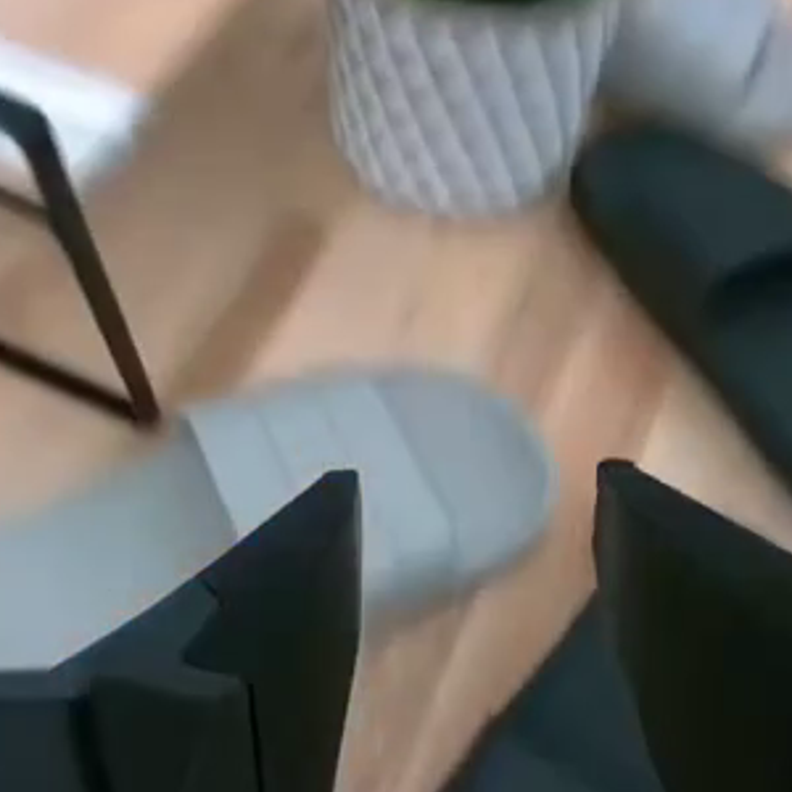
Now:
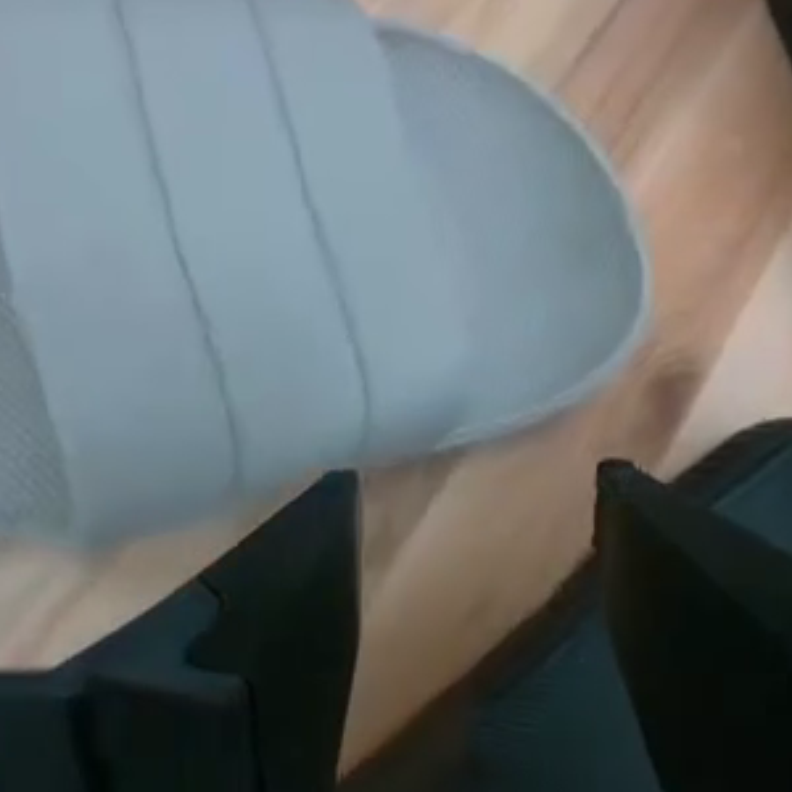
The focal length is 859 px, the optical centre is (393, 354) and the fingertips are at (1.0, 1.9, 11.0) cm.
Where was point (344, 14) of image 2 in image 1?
[357, 382]
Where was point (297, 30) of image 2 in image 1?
[338, 398]
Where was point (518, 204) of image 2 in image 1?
[472, 446]
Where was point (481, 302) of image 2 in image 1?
[461, 501]
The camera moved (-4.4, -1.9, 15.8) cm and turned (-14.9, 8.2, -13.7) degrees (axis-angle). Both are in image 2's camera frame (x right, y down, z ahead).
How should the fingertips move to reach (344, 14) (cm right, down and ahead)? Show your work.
Same point in image 1: (357, 382)
Lens distortion: small
Without the rotation = (357, 382) rotated by (14.9, -8.2, 13.7) degrees = (252, 130)
Shift in y = 130 - 14 = 116 px
Pixels from centre = 130 - 354 = -224 px
Depth = (focal length * move down - pixels from centre * move ahead) / shift = (859 * (-1.9) - (-224) * 15.8) / 116 = (-1632.1 - (-3539.2)) / 116 = 1907.1 / 116 = 16.4 cm
Right of the camera = (x - centre x) * depth / focal length = (344 - 393) * 16.4 / 859 = -0.9 cm
Down from the camera = (y - centre y) * depth / focal length = (14 - 354) * 16.4 / 859 = -6.5 cm
Offset = (right, down, depth) - fingertips = (-0.9, -6.5, 16.4) - (1.0, 1.9, 11.0) = (-1.9, -8.4, 5.4) cm
Between the fingers? no
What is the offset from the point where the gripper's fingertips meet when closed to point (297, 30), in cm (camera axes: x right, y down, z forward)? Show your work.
Same point in image 1: (338, 398)
Lens distortion: small
Without the rotation = (338, 398) rotated by (14.9, -8.2, 13.7) degrees = (228, 142)
Shift in y = 142 - 30 = 112 px
Pixels from centre = 142 - 354 = -212 px
Depth = (focal length * move down - pixels from centre * move ahead) / shift = (859 * (-1.9) - (-212) * 15.8) / 112 = (-1632.1 - (-3349.6)) / 112 = 1717.5 / 112 = 15.3 cm
Right of the camera = (x - centre x) * depth / focal length = (297 - 393) * 15.3 / 859 = -1.7 cm
Down from the camera = (y - centre y) * depth / focal length = (30 - 354) * 15.3 / 859 = -5.8 cm
Offset = (right, down, depth) - fingertips = (-1.7, -5.8, 15.3) - (1.0, 1.9, 11.0) = (-2.7, -7.7, 4.3) cm
Between the fingers? no
